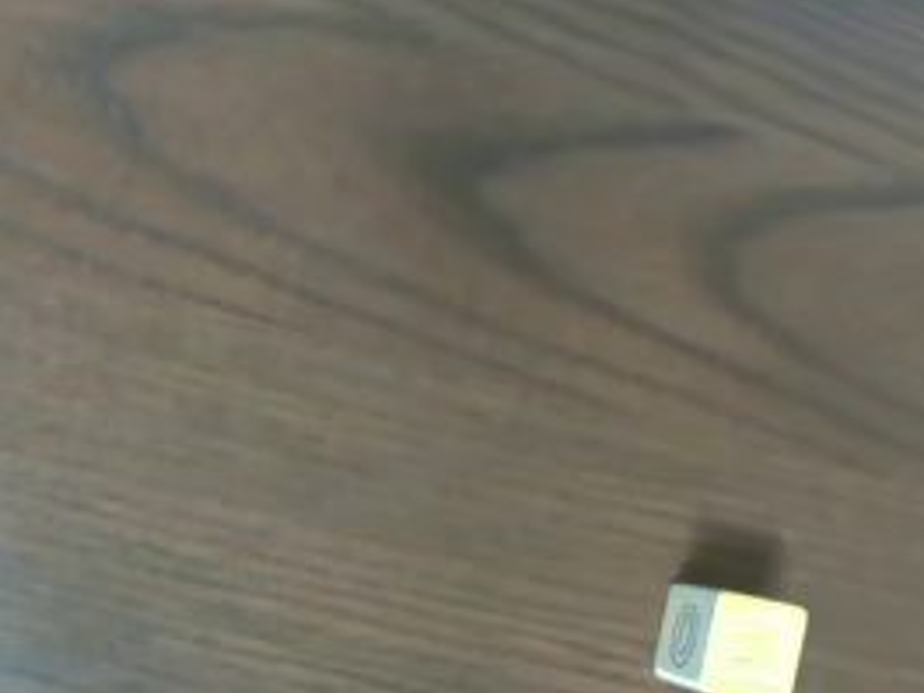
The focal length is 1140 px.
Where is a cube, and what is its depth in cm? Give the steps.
Position in the image: (733, 631)
Edges: (663, 632), (797, 659)
Apparent size = √((797 − 663)² + (659 − 632)²) = 137 px
True size ≈ 3.9 cm
Distance = focal length × true size ÷ apparent size = 1140 × 3.9 ÷ 137 = 32.5 cm
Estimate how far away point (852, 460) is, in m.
0.376
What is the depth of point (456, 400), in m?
0.349
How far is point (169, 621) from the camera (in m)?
0.331
